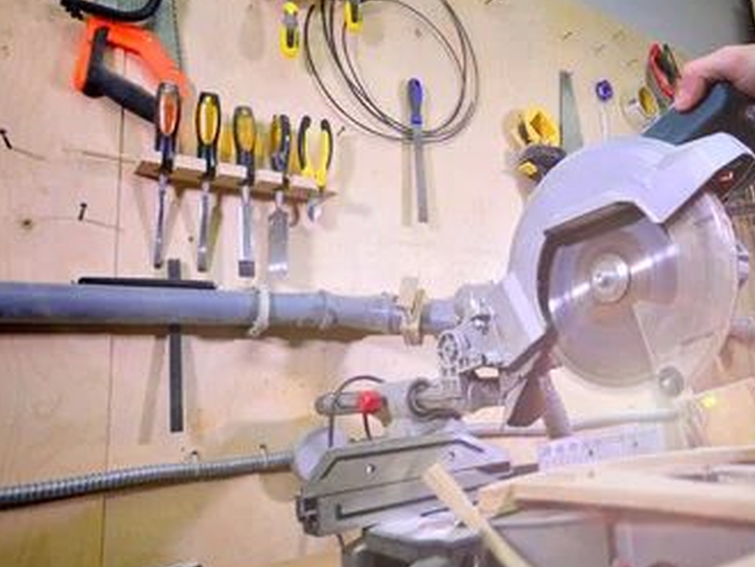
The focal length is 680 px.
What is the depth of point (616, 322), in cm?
65.7
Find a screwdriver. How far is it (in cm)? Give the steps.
Position in the image: (166, 152)
Edge pixels: (157, 267), (170, 83)
Span in the image = sqrt((170 - 157)^2 + (267 - 83)^2) = 184 px
Physical span: about 22.1 cm
Distance from the camera = focal length * physical span / span in the image = 680 * 22.1 / 184 = 81.7 cm
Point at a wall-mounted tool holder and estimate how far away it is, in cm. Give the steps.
Position in the image: (235, 180)
Edge pixels: (138, 166), (336, 191)
Span in the image = sqrt((336 - 138)^2 + (191 - 166)^2) = 200 px
Physical span: about 25.5 cm
Distance from the camera = focal length * physical span / span in the image = 680 * 25.5 / 200 = 86.7 cm
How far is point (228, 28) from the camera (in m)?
0.96
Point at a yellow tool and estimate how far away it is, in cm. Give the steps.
Position in the image: (209, 164)
Edge pixels: (203, 272), (209, 92)
Span in the image = sqrt((209 - 203)^2 + (272 - 92)^2) = 180 px
Physical span: about 22.2 cm
Distance from the camera = focal length * physical span / span in the image = 680 * 22.2 / 180 = 83.9 cm
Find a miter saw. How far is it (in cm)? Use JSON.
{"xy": [561, 306], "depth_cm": 68.7}
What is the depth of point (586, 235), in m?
0.67
